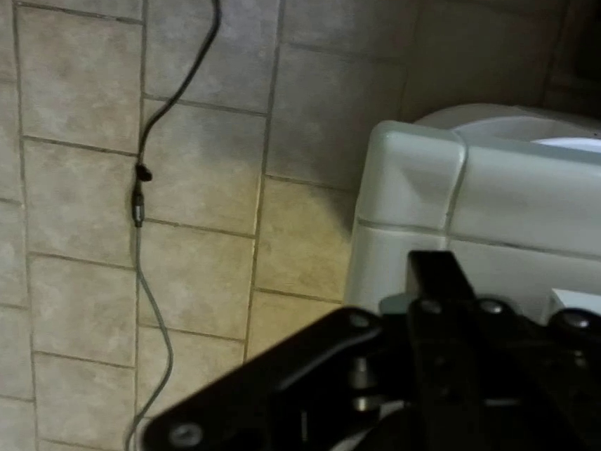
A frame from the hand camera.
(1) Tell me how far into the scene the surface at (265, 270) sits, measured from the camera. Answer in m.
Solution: 1.36 metres
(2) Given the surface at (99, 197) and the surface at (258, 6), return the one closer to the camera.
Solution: The surface at (258, 6)
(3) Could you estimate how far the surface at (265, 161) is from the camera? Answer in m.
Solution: 1.27 metres
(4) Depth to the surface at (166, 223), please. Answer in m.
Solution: 1.36 metres
